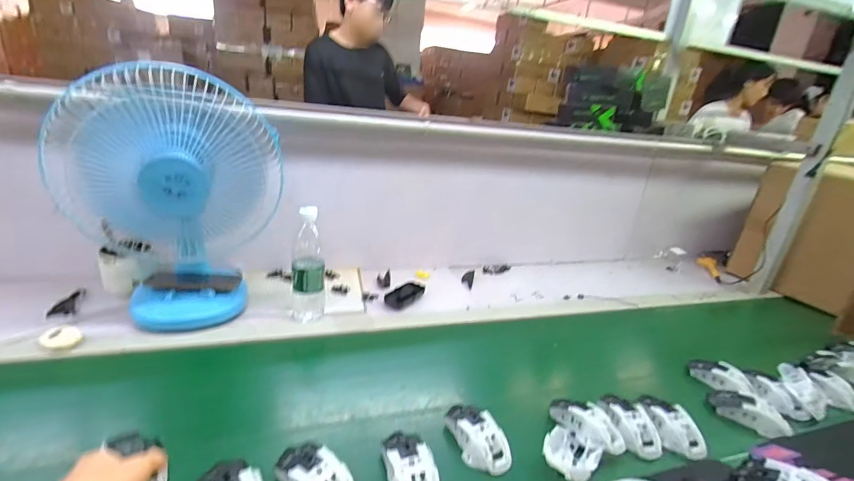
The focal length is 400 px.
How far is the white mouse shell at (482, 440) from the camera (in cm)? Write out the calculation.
Endpoints: (463, 404), (497, 476)
Actual span: about 11.4 cm
Span in pixels = sqrt((497 - 463)^2 + (476 - 404)^2) = 80 px
Distance = focal length * actual span / span in pixels = 400 * 11.4 / 80 = 57.0 cm
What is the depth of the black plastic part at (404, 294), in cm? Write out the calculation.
Endpoints: (385, 305), (424, 284)
Actual span: about 10.4 cm
Span in pixels = sqrt((424 - 385)^2 + (305 - 284)^2) = 44 px
Distance = focal length * actual span / span in pixels = 400 * 10.4 / 44 = 94.5 cm
